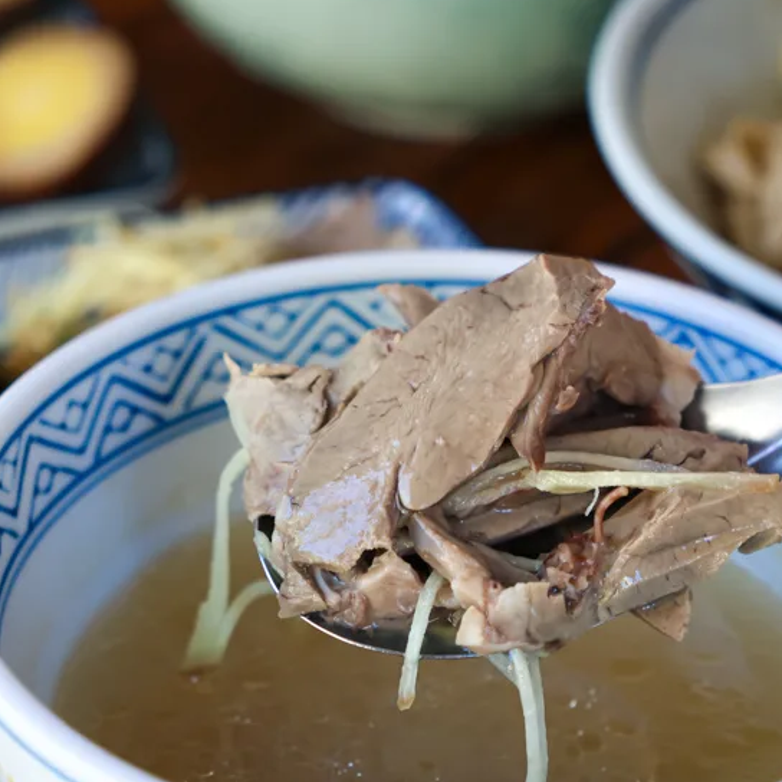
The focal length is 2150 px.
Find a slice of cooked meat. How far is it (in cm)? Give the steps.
Pixel: (431, 411)
Endpoints: (288, 558), (581, 262)
Apparent span = sqrt((581 - 288)^2 + (558 - 262)^2) = 416 px
Physical span: about 4.9 cm
Distance from the camera = focal length * physical span / apparent span = 2150 * 4.9 / 416 = 25.3 cm
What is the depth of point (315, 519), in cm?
25.3
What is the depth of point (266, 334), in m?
0.296
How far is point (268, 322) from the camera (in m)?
0.295
